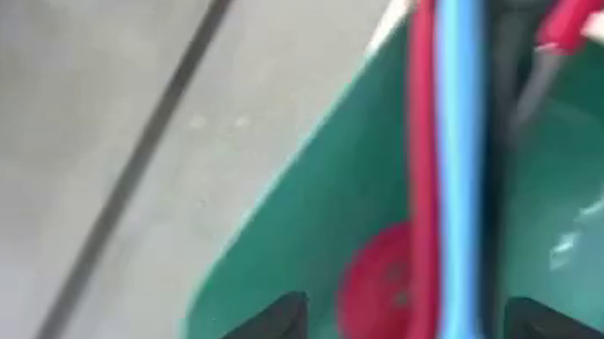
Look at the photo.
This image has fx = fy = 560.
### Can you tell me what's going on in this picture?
A blurry close-up shows long red and light blue objects and a round red shape over a green surface, with a pale grey surface crossed by a dark line beside it and dark gripper tips at the bottom edge.

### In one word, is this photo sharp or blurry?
Blurry

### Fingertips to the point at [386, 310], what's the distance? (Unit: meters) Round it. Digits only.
0.25

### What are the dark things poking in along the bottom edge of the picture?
Gripper fingertips

